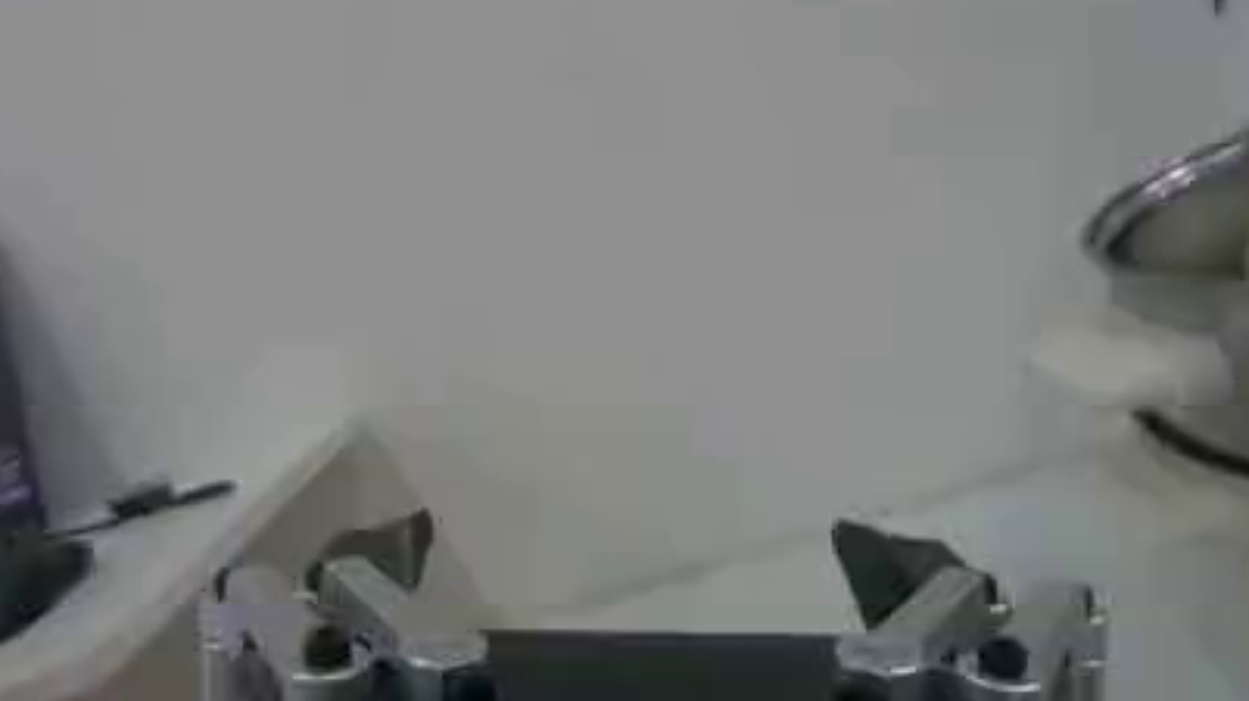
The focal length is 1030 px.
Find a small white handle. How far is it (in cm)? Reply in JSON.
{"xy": [1129, 366], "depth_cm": 36.9}
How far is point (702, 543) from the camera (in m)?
0.794
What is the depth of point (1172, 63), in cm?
67.3
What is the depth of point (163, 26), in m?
0.790
